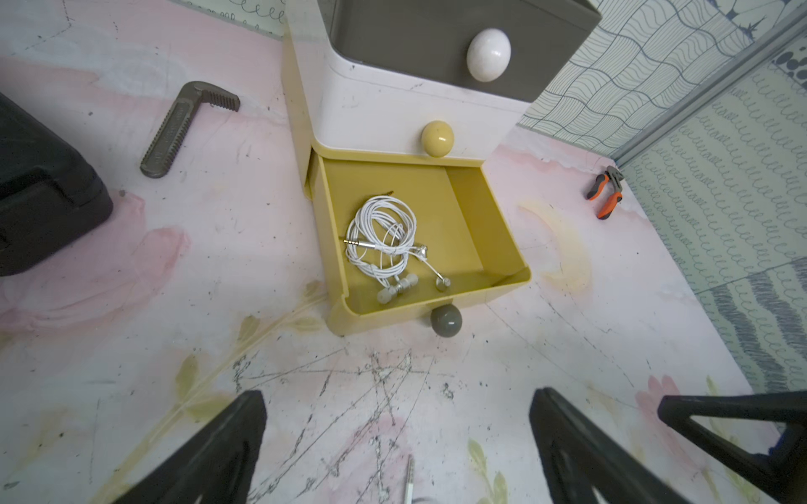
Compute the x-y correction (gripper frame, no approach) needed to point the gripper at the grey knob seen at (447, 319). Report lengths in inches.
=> 1.7 right, then 3.1 down
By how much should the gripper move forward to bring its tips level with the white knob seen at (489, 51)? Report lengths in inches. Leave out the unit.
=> 6.1
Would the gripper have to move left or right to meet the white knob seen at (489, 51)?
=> right
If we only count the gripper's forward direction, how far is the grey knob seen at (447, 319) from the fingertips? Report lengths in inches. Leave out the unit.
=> 5.2
